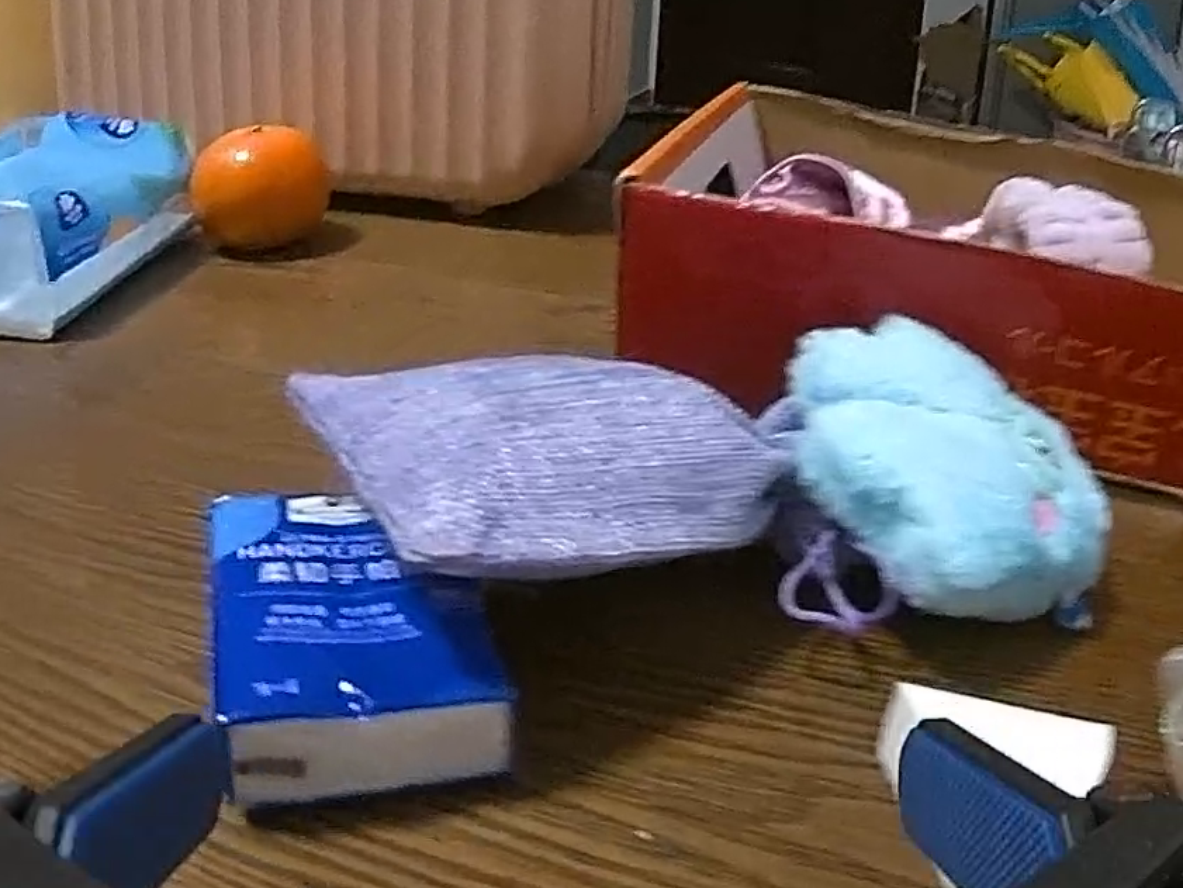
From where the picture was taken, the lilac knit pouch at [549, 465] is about 19.1 cm away.
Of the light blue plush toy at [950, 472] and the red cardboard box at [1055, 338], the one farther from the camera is the red cardboard box.
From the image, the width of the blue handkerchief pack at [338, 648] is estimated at 5.2 cm.
